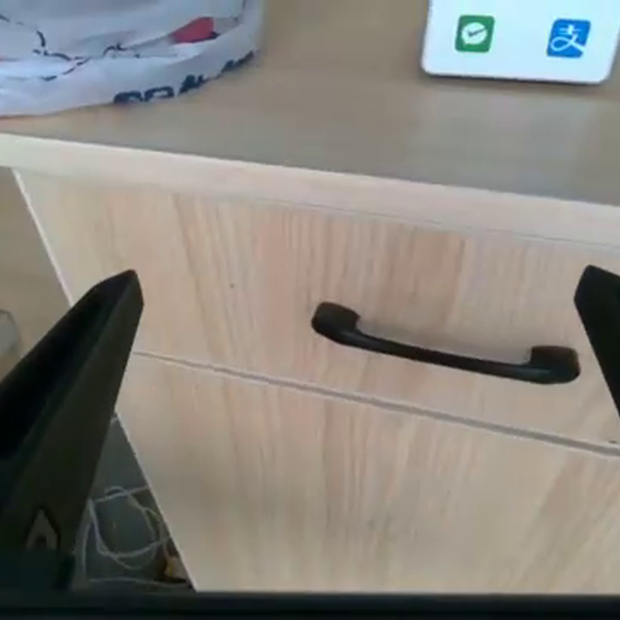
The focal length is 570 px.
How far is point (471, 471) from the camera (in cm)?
37.8
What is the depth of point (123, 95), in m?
0.277
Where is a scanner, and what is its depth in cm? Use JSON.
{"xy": [527, 35], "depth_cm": 28.3}
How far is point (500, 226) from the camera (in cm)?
23.6
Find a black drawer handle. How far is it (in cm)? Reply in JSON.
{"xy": [443, 352], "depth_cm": 30.1}
